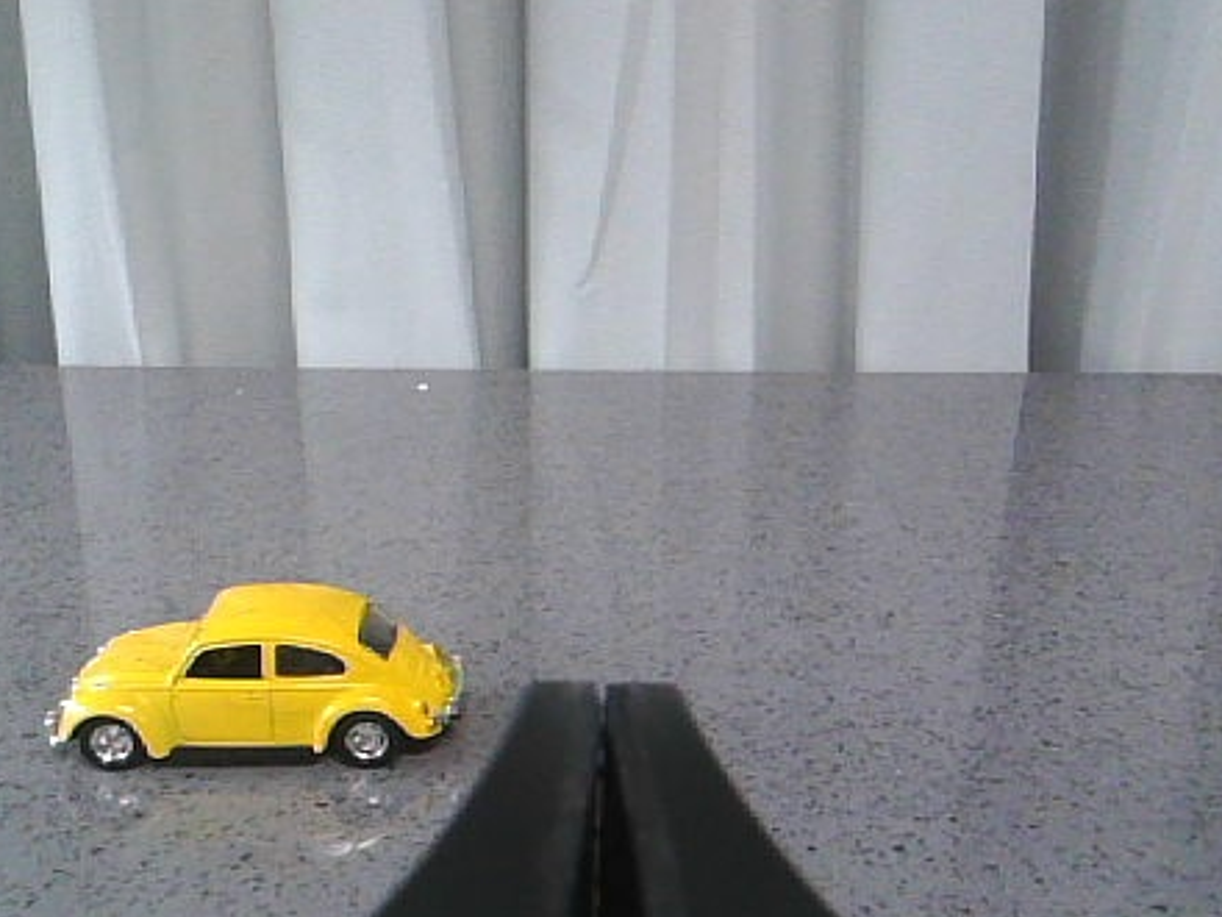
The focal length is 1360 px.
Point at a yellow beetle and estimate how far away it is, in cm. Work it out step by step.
Pixel: (290, 665)
Edge pixels: (75, 677), (459, 673)
Span in the image = √((459 - 75)² + (677 - 673)²) = 384 px
True span ≈ 10.3 cm
Distance from the camera = focal length × true span / span in the image = 1360 × 10.3 / 384 = 36.5 cm
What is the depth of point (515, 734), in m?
0.101
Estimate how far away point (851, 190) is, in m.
0.738
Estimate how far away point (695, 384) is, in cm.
74.2
